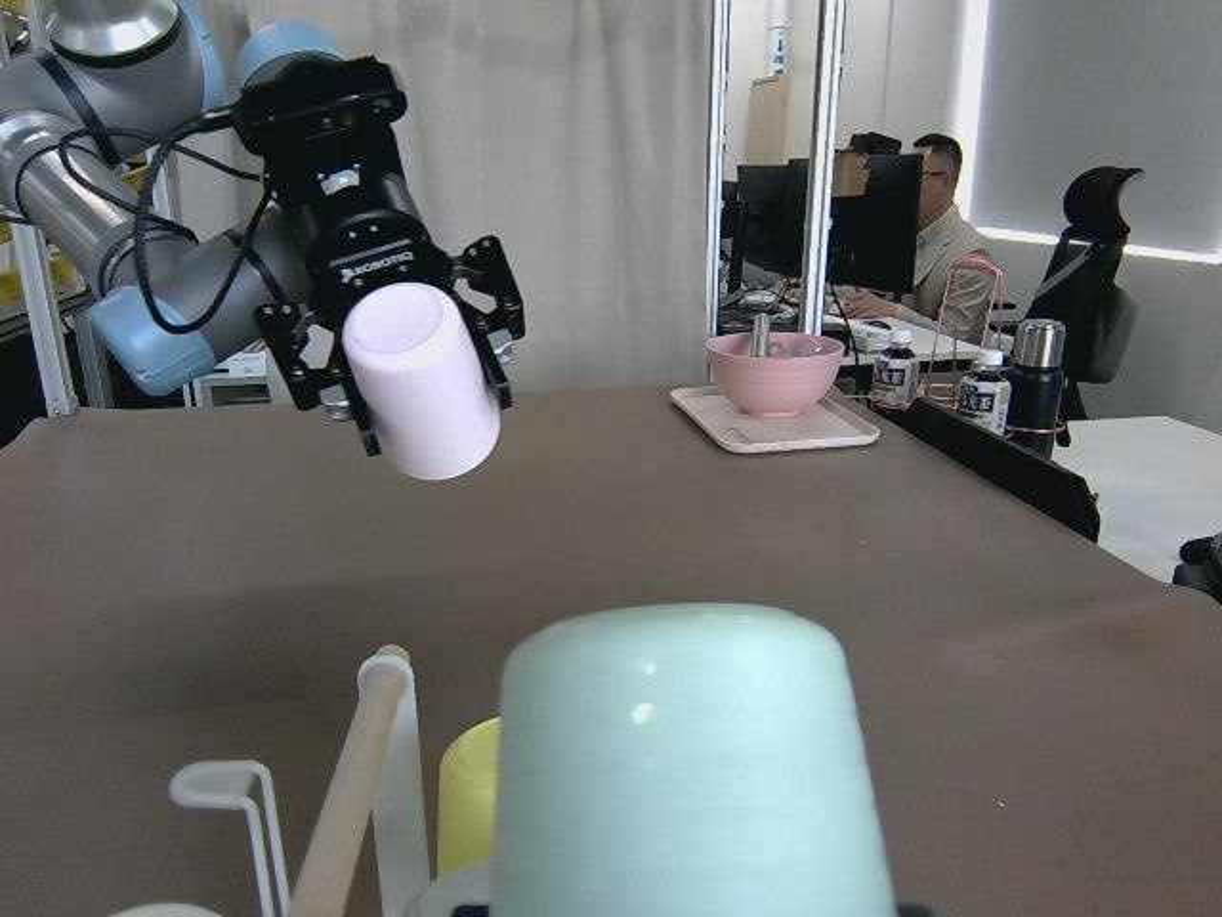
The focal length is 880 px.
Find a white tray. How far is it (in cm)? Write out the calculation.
Pixel: (829, 425)
Edges: (689, 415), (877, 436)
Apparent span = √((877 − 689)² + (436 − 415)²) = 189 px
Physical span ≈ 25.7 cm
Distance from the camera = focal length × physical span / apparent span = 880 × 25.7 / 189 = 119.7 cm
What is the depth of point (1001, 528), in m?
0.880
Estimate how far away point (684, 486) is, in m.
1.009
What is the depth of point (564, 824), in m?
0.114
